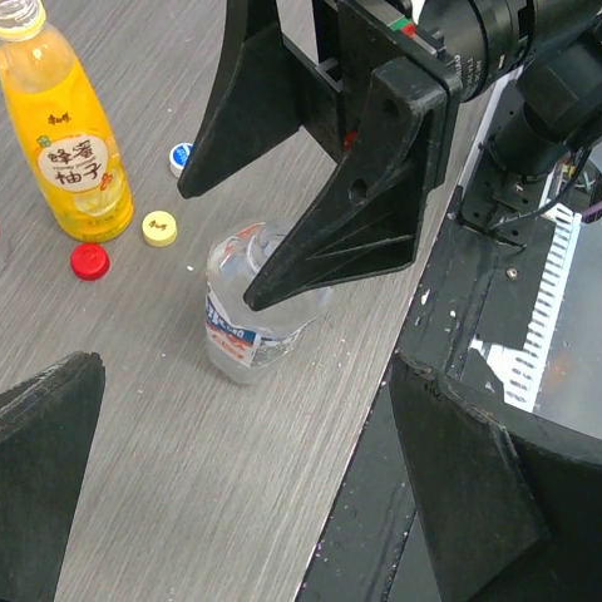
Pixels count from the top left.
Would tapping the red cap located at x=89, y=257 from the left move it closer to the middle of the image?
yes
If y grows downward from the top of the photo, does the orange juice bottle located at x=59, y=119 have a bigger y than the red cap located at x=89, y=257?
no
